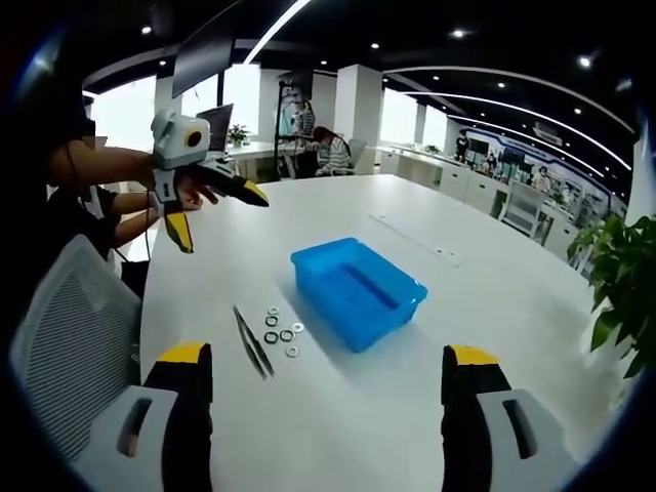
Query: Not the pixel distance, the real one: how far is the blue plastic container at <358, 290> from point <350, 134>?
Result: 423.5 cm
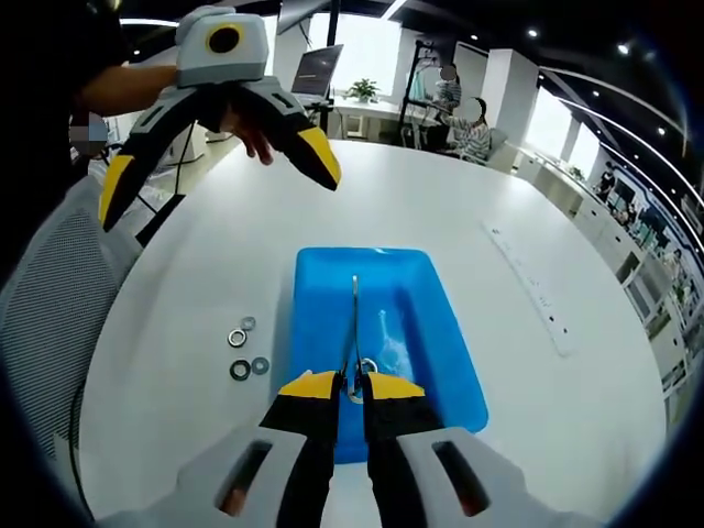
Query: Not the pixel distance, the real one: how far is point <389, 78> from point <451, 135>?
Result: 209.1 cm
